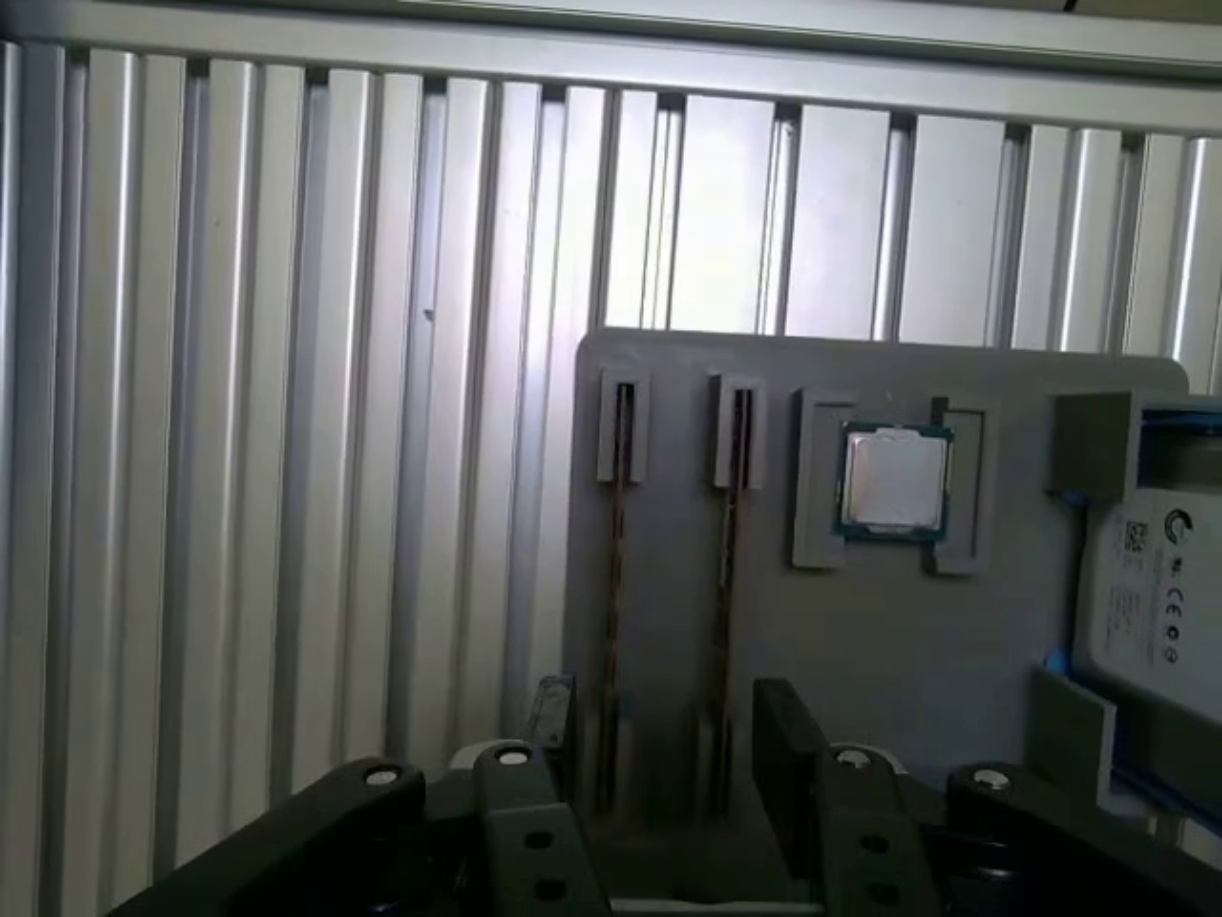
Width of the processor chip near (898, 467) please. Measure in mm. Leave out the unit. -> 34
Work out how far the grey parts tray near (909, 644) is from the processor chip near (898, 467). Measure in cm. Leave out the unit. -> 6.3
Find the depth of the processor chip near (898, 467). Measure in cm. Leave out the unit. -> 23.9
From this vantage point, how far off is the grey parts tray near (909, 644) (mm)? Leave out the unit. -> 255
